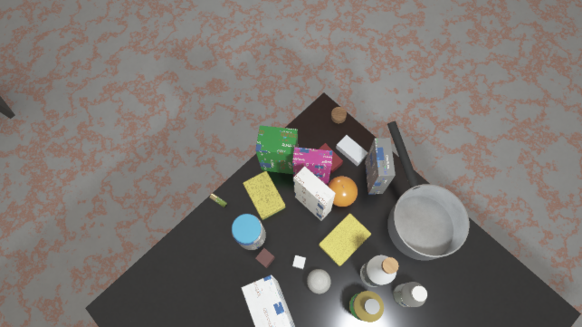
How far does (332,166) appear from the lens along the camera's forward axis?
3.591ft

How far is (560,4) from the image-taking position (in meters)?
2.335

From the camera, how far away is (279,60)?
7.481ft

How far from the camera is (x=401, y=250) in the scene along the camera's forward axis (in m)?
1.033

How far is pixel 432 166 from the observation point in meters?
2.055

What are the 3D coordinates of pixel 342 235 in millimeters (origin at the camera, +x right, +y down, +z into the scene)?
(127, 179, 1037)

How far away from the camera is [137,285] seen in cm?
103.9

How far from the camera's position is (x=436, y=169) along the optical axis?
80.64 inches

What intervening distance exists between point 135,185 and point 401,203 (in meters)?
1.457

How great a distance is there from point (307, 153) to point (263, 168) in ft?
0.642

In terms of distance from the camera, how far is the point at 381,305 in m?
0.900

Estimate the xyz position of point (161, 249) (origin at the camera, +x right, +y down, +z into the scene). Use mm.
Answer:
(-334, 221, 1066)

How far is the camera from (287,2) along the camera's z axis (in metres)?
2.407

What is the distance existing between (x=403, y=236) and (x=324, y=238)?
0.654 feet

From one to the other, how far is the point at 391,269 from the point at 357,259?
0.779ft

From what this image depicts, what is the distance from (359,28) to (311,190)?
1.670 metres

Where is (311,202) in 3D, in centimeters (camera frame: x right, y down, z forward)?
(4.9, 9.2, 98.7)

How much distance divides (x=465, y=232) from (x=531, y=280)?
0.707 feet
